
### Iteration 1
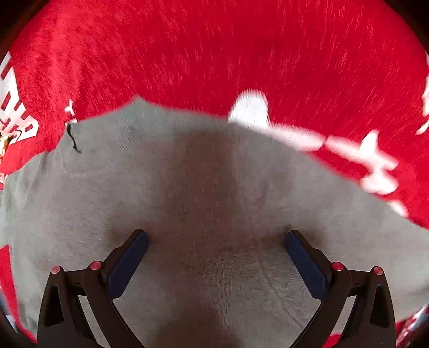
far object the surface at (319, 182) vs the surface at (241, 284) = The surface at (319, 182)
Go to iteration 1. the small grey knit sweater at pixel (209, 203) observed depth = 0.116 metres
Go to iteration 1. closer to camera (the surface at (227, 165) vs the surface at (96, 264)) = The surface at (96, 264)

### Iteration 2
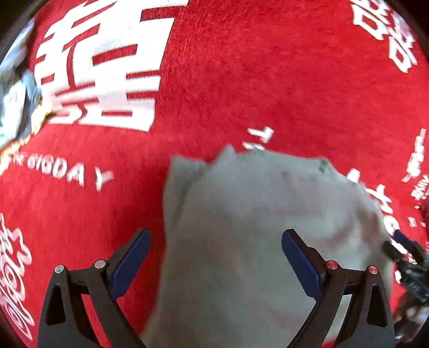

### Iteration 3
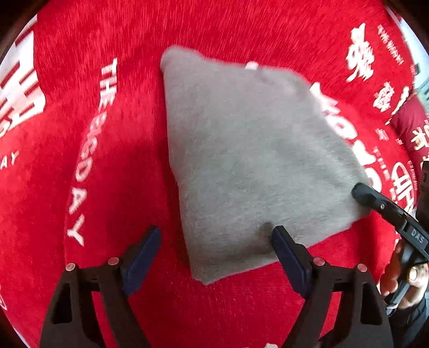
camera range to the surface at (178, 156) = 0.141 metres
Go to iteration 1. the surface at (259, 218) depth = 0.113 metres
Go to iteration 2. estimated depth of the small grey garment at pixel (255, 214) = 0.203 metres
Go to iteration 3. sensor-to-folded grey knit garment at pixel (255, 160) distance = 0.135 metres
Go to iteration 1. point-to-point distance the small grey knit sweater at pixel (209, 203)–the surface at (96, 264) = 0.084 metres
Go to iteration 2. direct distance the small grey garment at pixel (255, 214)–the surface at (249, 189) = 0.038 metres
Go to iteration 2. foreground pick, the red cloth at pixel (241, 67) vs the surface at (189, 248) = The surface at (189, 248)
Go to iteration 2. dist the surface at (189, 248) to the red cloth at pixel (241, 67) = 0.245 metres
